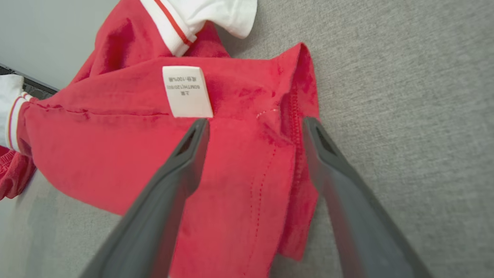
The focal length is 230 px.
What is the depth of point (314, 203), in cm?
10.8
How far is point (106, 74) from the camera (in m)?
0.17
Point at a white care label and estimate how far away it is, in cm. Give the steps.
Position in the image: (187, 92)
Edge pixels: (167, 97), (206, 87)
Apparent size = sqrt((206 - 167)^2 + (97 - 87)^2) = 40 px
True size: about 2.5 cm
Depth = focal length * true size / apparent size = 230 * 2.5 / 40 = 14.4 cm
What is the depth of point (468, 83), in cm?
9.4
